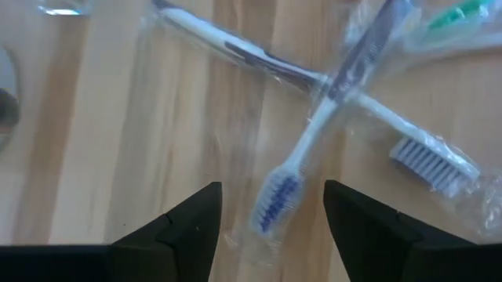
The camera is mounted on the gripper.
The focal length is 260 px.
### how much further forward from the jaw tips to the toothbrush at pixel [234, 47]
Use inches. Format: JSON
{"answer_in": 1.9}

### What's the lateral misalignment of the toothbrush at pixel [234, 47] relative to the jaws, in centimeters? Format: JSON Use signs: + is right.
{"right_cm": -2.0}

